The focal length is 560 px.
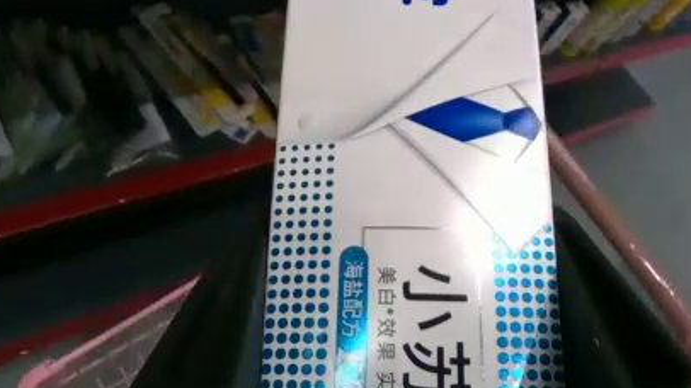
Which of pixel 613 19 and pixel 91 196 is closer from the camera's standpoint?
pixel 91 196

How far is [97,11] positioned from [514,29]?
0.94 metres

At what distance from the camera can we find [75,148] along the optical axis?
0.80 metres

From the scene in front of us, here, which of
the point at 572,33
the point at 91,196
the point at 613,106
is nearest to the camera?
the point at 91,196

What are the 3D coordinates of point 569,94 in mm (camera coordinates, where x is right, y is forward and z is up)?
(747, 1911, 333)

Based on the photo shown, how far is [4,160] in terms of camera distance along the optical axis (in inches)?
28.85

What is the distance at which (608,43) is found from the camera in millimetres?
1456

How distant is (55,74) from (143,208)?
0.46 metres

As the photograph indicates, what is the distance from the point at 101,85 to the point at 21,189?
18.5 centimetres

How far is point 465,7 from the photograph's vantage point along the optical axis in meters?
0.12

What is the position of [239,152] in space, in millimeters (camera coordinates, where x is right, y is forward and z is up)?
(-177, 925, 66)

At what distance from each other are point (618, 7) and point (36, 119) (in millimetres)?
1226

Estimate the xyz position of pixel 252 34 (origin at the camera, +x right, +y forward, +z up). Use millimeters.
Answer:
(-173, 1051, 289)

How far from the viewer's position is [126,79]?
86.0 centimetres

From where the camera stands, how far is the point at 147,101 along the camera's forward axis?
0.86m

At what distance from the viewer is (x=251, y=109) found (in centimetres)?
95.1

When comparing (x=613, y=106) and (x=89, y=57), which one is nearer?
(x=89, y=57)

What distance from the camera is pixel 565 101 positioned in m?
1.89

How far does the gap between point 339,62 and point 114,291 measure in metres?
1.14

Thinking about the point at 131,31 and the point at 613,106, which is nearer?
the point at 131,31

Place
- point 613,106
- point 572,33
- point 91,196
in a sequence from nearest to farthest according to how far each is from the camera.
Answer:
point 91,196
point 572,33
point 613,106

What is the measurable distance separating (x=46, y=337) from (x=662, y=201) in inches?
85.35

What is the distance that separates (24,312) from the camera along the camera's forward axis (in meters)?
1.05
